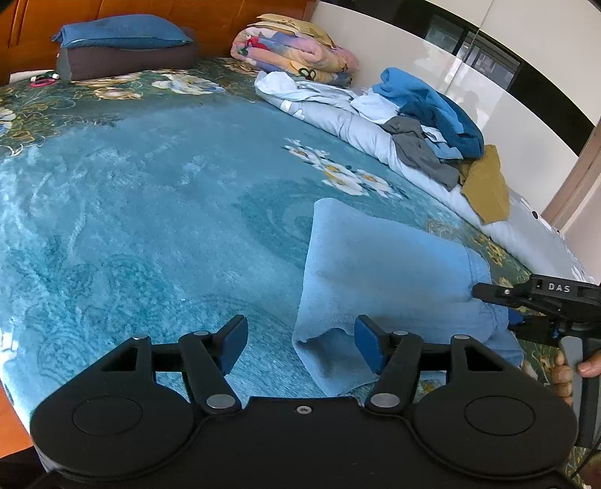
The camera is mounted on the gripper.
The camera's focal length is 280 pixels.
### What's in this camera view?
A bed with a blue floral cover, a folded light-blue cloth item near a black gripper, a pile of loose clothes along the far side, and bedding stacked by the wooden headboard.

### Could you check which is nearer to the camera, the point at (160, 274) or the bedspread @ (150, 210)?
The point at (160, 274)

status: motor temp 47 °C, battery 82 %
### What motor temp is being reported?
The motor temp is 47 °C.

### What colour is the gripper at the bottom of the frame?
The gripper is mostly black.

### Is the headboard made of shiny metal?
No, it looks like brown wood.

